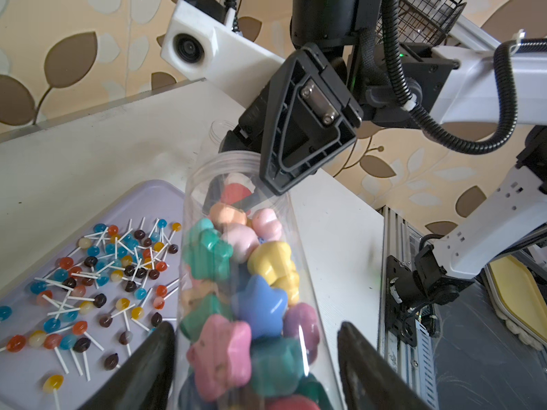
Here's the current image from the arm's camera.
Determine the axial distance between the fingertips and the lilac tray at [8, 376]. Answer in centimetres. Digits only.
6.9
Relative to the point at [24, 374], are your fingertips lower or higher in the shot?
higher
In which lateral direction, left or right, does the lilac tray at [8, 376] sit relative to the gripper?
left
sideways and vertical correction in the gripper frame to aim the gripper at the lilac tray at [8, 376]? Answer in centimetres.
24.8 to the left and 15.9 down
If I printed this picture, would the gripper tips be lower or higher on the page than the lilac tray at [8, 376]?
higher
